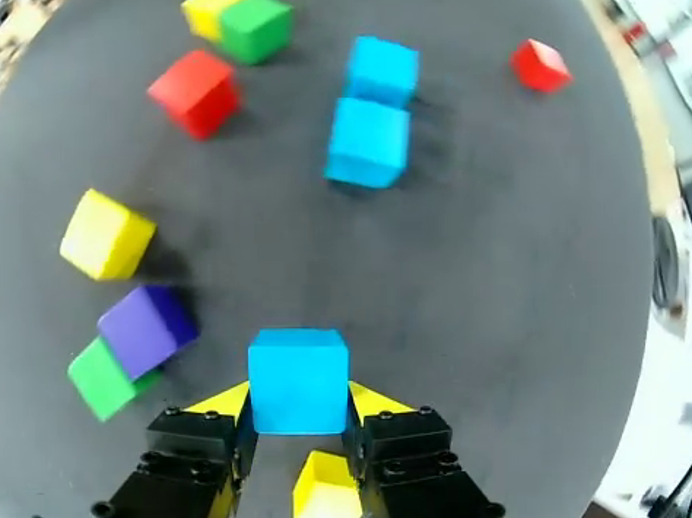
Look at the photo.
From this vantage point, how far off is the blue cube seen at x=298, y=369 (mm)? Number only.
85
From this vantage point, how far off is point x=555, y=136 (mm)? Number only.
182
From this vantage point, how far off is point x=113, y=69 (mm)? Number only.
135
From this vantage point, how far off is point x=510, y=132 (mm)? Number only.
173
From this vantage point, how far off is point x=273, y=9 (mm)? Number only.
125
